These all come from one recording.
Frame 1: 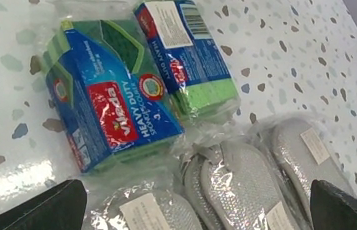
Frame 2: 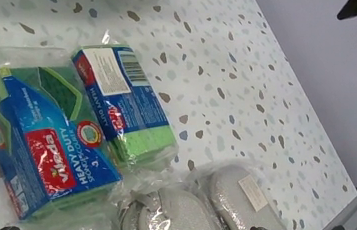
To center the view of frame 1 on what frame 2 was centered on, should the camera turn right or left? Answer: Right
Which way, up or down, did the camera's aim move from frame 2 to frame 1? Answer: Down
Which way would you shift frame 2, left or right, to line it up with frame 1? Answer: Right
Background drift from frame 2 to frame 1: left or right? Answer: Right
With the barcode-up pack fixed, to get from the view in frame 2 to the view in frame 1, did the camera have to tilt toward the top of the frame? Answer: No
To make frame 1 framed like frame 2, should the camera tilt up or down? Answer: Up
